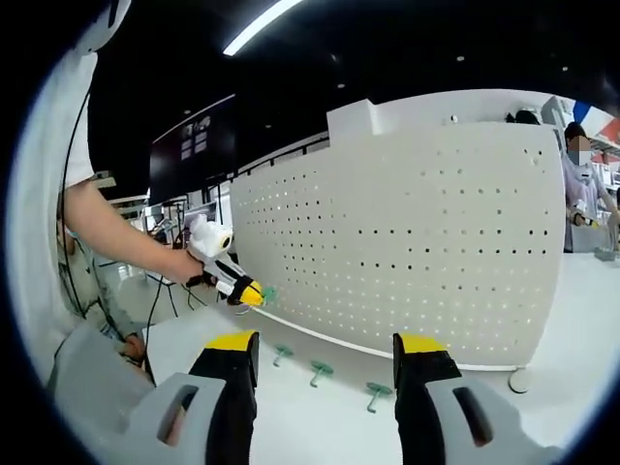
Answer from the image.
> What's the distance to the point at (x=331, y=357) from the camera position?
Depth: 33.7 centimeters.
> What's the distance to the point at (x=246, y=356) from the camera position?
Depth: 7.8 centimeters.
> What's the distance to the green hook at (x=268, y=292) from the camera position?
Depth: 36.3 centimeters.
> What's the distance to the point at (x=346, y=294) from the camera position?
Depth: 35.0 centimeters.
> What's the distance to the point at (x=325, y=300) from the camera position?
Depth: 38.2 centimeters.
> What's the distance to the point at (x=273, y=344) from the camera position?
Depth: 39.1 centimeters.
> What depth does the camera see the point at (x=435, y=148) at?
22.1 centimeters.
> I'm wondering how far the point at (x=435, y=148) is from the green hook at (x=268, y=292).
Straight line: 35.8 centimeters.
